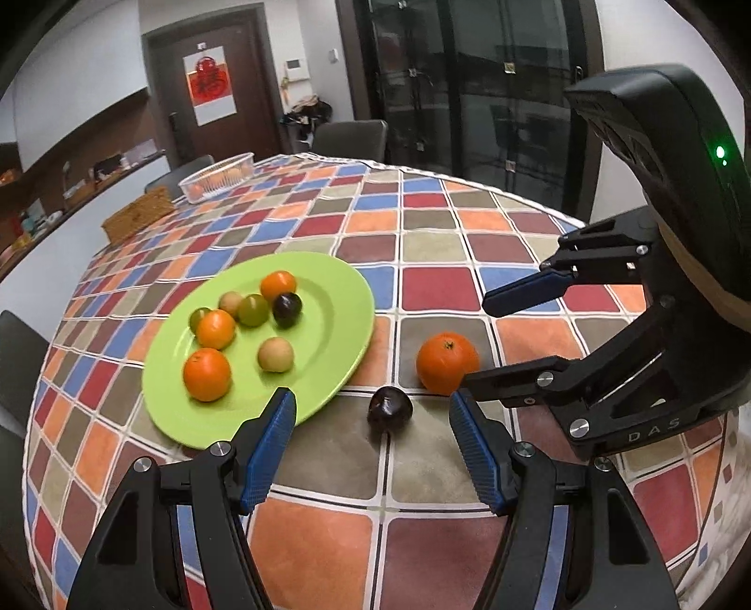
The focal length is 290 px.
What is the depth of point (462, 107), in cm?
112.4
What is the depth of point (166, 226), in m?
0.598
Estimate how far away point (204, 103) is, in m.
1.489
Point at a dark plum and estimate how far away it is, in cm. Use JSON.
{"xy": [389, 409], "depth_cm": 15.7}
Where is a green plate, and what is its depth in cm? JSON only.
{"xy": [328, 338], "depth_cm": 21.6}
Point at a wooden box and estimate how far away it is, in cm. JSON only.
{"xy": [138, 218], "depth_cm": 64.8}
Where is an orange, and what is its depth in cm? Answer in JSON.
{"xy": [447, 362], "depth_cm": 16.4}
